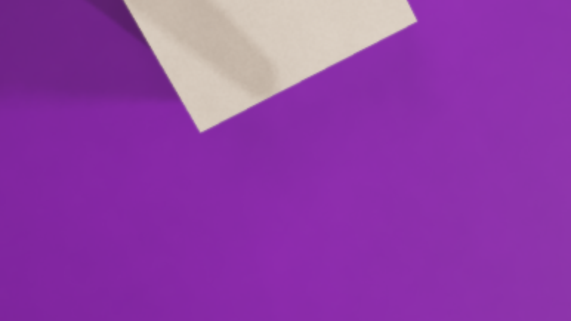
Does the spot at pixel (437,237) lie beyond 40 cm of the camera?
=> No.
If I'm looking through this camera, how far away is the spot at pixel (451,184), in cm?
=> 24.9 cm.
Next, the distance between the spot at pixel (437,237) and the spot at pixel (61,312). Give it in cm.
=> 11.3 cm.
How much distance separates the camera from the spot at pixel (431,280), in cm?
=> 25.7 cm.
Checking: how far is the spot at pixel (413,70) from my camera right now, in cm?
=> 24.0 cm.
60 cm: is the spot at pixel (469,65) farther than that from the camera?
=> No.
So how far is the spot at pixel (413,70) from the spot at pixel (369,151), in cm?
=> 2.6 cm.
